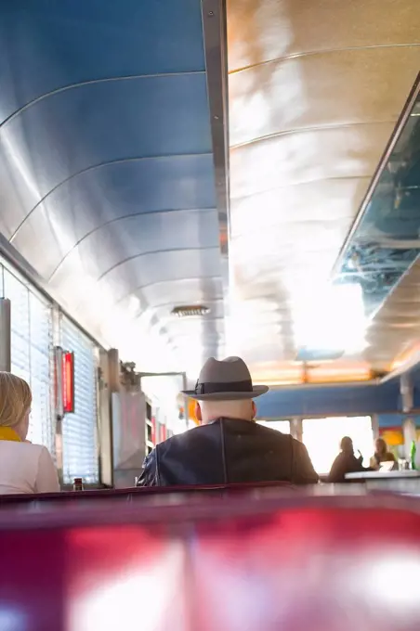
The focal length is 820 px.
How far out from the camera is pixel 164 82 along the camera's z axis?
358 cm

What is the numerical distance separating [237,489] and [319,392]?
13.5 metres

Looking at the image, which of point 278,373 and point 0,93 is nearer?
point 0,93

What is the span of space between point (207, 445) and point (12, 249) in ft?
6.94

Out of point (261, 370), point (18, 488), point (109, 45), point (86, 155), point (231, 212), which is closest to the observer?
point (18, 488)

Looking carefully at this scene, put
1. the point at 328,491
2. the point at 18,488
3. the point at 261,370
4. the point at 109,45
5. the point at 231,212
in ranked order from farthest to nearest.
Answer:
the point at 261,370 > the point at 231,212 > the point at 109,45 > the point at 18,488 > the point at 328,491

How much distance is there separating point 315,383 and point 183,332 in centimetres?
499

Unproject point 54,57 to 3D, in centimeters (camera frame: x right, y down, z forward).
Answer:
(-61, -101, 321)

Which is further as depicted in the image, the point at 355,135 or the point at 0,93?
the point at 355,135

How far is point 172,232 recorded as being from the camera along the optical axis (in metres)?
5.91

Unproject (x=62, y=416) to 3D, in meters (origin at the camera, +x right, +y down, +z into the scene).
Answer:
(-0.99, 0.68, 5.50)

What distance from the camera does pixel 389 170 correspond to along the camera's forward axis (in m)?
4.88

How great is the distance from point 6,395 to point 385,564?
2.30 m

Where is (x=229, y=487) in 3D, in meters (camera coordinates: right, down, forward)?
(0.03, 0.25, 1.17)

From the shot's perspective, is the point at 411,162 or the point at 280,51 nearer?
the point at 280,51

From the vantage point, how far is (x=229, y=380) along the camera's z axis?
9.86ft

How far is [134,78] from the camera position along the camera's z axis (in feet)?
11.6

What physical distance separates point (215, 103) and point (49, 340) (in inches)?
98.4

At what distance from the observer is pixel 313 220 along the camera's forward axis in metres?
5.90

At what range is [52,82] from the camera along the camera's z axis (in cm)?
339

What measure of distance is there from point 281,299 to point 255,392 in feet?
17.9

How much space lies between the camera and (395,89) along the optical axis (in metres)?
3.88

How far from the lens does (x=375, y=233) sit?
6176 mm
